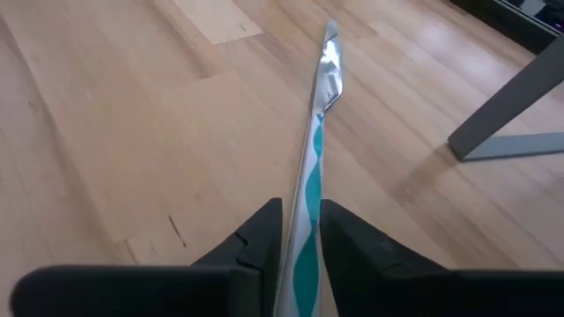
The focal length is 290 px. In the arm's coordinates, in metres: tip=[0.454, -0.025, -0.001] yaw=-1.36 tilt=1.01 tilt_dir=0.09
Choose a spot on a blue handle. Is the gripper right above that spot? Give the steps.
Blue handle: at (309, 172)
Where the gripper would land: (303, 214)
Error right in the picture ≈ 0.005 m
Error up in the picture ≈ 0.022 m
Picture right, in the arm's axes = (cos(yaw), sin(yaw)) = (cos(-1.36), sin(-1.36)) = (0.209, -0.978)
Picture up, in the arm's axes = (-sin(yaw), cos(yaw)) = (0.978, 0.209)
Move = error right * picture right + error up * picture up = 0.005 * (0.209, -0.978) + 0.022 * (0.978, 0.209) = (0.023, 0.000) m
Goal = tip + move = (0.454, -0.025) + (0.023, 0.000) = (0.477, -0.025) m
Length of the move = sqrt(0.023^2 + 0.000^2) = 0.023 m
Lined up (within 0.02 m)? 0.023 >= 0.02, so no
